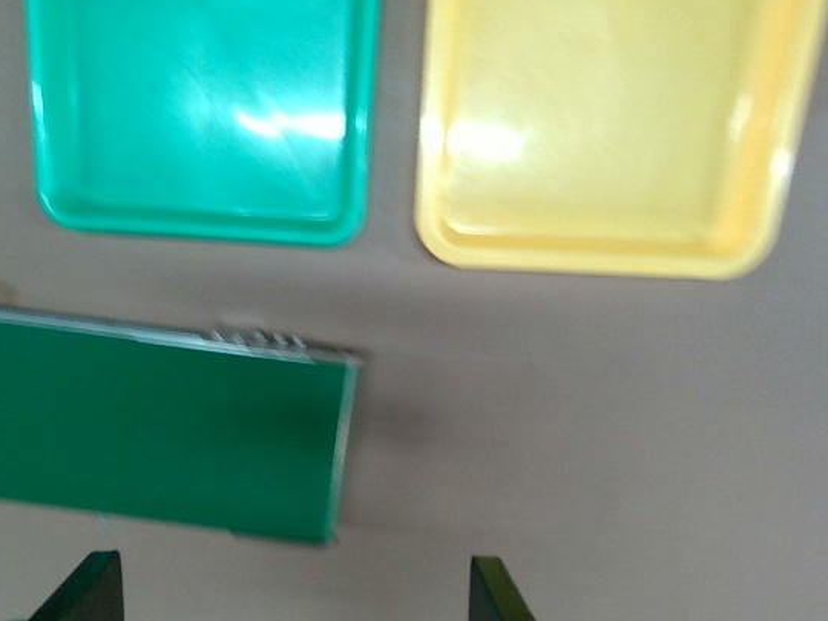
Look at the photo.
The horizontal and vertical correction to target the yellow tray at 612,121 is 219 millimeters to the right and 201 millimeters up.
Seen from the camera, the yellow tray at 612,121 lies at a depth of 446 millimeters.
